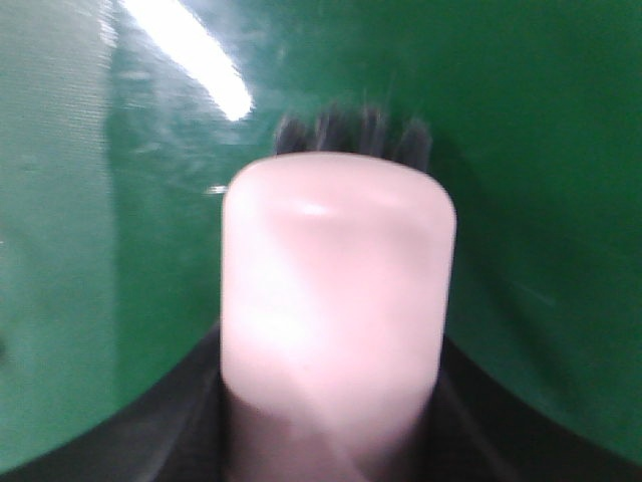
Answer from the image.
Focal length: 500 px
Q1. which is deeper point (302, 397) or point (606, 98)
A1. point (606, 98)

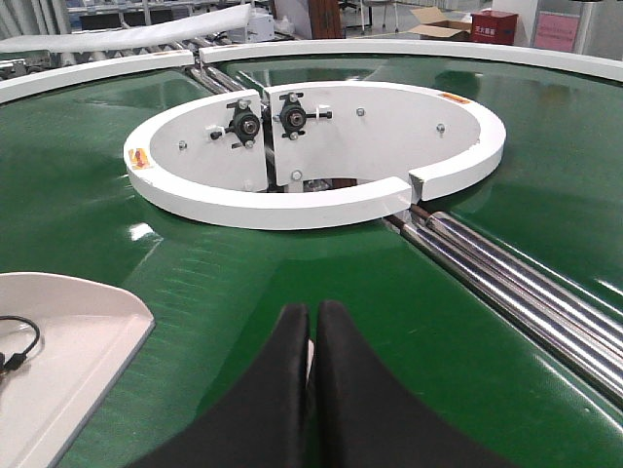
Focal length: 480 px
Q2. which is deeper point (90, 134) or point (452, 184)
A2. point (90, 134)

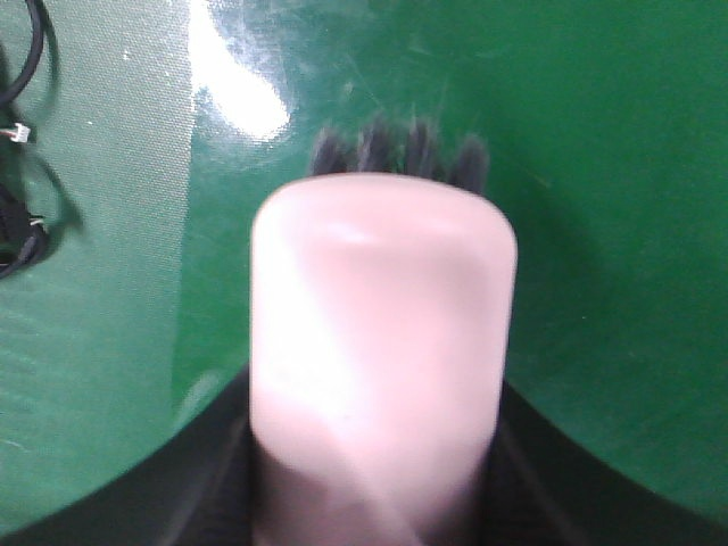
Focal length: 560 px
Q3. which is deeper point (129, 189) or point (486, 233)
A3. point (129, 189)

